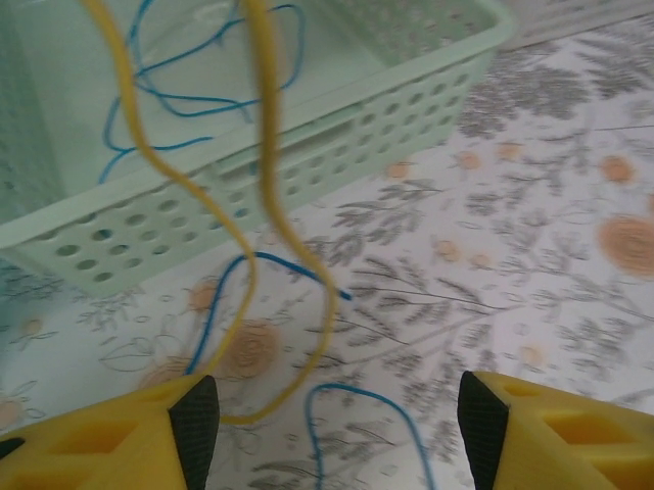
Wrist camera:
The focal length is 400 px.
Prompt: Quick one: depth of point x=412, y=427 in cm? Just the number.
Response: 18.0

Prompt: Can you tell me whether point x=356, y=385 or point x=311, y=18 is closer to the camera?
Response: point x=356, y=385

Prompt: how far apart point x=168, y=241 and point x=412, y=427
I need it in cm. Just the number.
Response: 14.6

Prompt: Say the depth of point x=564, y=184. I need it in cm. Just the number.
Response: 24.4

